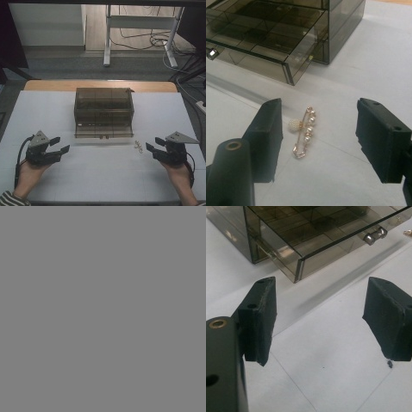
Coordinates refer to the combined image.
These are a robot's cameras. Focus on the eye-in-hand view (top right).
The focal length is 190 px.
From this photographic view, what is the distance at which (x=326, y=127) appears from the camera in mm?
185

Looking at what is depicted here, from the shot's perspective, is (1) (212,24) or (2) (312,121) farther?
(1) (212,24)

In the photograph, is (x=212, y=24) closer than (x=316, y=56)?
No

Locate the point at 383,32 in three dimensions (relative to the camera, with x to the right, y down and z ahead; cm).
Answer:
(11.0, -10.5, 27.9)

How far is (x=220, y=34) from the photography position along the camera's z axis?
311mm

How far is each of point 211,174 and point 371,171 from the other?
132mm

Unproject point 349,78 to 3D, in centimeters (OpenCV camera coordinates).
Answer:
(4.9, -2.9, 22.4)

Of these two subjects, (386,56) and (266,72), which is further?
(386,56)

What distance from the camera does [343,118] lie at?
19.0 centimetres

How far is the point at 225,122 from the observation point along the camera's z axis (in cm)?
20.0

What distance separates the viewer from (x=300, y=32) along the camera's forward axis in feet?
0.745

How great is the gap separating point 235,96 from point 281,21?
0.108 meters

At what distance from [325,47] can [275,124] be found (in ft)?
0.527

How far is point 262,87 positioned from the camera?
229 mm

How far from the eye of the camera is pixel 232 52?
18.8 centimetres

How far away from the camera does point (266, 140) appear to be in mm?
75
